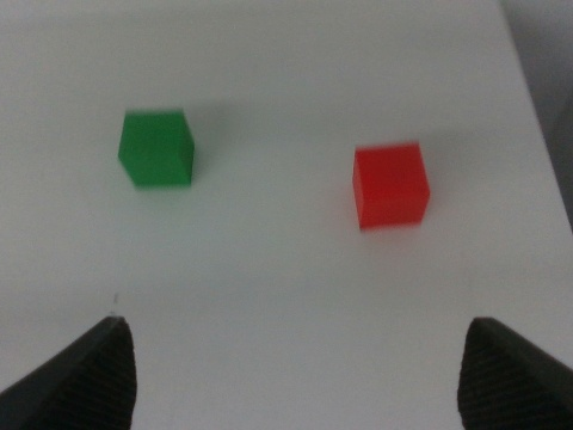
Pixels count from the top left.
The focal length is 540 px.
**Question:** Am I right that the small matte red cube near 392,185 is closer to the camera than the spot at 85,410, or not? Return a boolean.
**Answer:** False

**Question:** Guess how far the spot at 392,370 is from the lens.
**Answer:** 398 millimeters

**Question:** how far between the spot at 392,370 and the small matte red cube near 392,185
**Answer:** 136 millimeters

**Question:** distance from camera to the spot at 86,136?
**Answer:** 505 millimeters

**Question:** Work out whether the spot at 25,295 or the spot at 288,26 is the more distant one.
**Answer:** The spot at 288,26

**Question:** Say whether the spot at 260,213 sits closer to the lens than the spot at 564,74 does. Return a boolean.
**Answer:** True

